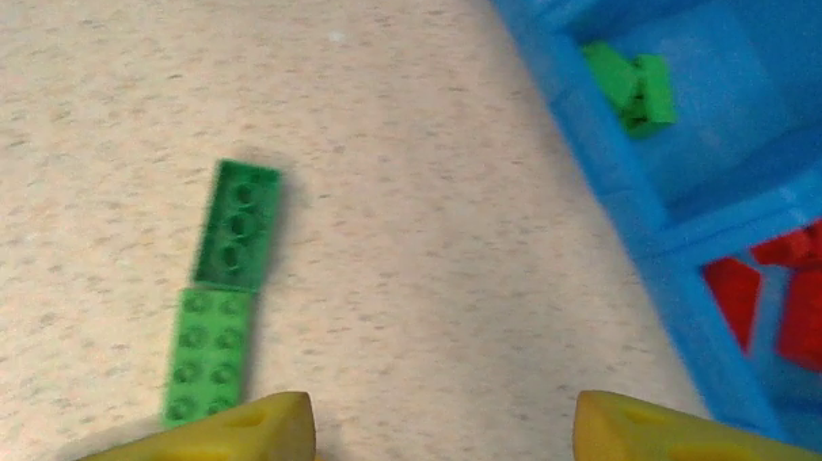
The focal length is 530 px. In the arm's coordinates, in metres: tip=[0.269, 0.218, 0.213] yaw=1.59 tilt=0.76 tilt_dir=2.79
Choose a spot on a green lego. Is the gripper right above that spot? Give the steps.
Green lego: at (212, 324)
Going straight down, the gripper lands at: (317, 375)
Gap right in the image ≈ -0.053 m
Gap up in the image ≈ 0.025 m
Image right, in the arm's axes = (cos(yaw), sin(yaw)) = (cos(1.59), sin(1.59)) = (-0.019, 1.000)
Image up, in the arm's axes = (-sin(yaw), cos(yaw)) = (-1.000, -0.019)
Move = gap right × image right + gap up × image up = -0.053 × (-0.019, 1.000) + 0.025 × (-1.000, -0.019) = (-0.024, -0.053) m
Goal = tip + move = (0.269, 0.218) + (-0.024, -0.053) = (0.245, 0.165) m
Length of the move = √((-0.024)² + (-0.053)²) = 0.058 m
Lined up (within 0.02 m)? 0.058 ≥ 0.02, so no
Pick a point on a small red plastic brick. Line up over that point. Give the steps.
Small red plastic brick: at (734, 282)
Going straight down, the gripper lands at: (317, 375)
Gap right in the image ≈ 0.260 m
Gap up in the image ≈ 0.052 m
Image right, in the arm's axes = (cos(yaw), sin(yaw)) = (cos(1.59), sin(1.59)) = (-0.019, 1.000)
Image up, in the arm's axes = (-sin(yaw), cos(yaw)) = (-1.000, -0.019)
Move = gap right × image right + gap up × image up = 0.260 × (-0.019, 1.000) + 0.052 × (-1.000, -0.019) = (-0.057, 0.259) m
Goal = tip + move = (0.269, 0.218) + (-0.057, 0.259) = (0.212, 0.477) m
Length of the move = √((-0.057)² + 0.259²) = 0.265 m
Lined up already (within 0.02 m)? 0.265 ≥ 0.02, so no
